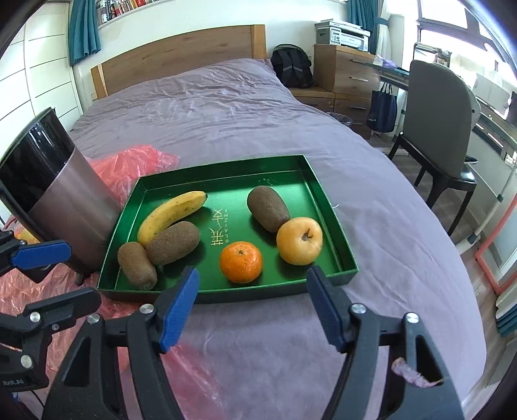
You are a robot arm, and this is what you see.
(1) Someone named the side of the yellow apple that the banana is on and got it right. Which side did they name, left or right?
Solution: left
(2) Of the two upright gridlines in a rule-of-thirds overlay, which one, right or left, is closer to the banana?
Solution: left
